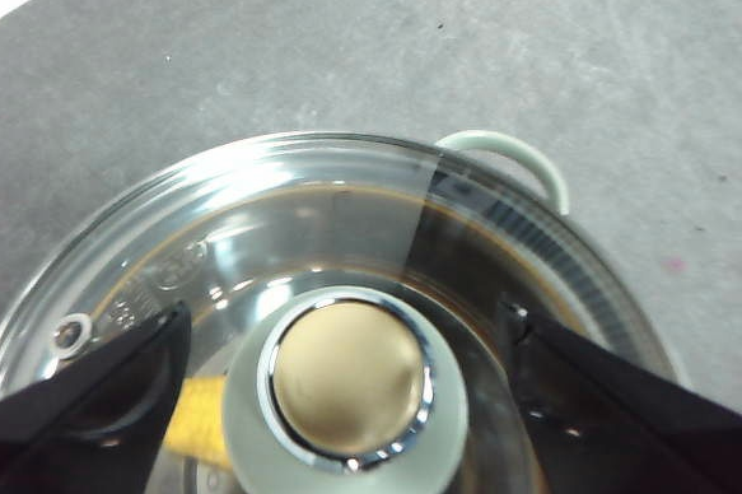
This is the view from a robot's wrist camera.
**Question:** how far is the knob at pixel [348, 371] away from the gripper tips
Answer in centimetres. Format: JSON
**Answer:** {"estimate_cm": 2.4}

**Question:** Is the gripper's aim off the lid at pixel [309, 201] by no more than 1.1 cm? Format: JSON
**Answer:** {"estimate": false}

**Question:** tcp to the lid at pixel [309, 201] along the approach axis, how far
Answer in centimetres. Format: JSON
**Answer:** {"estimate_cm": 13.0}

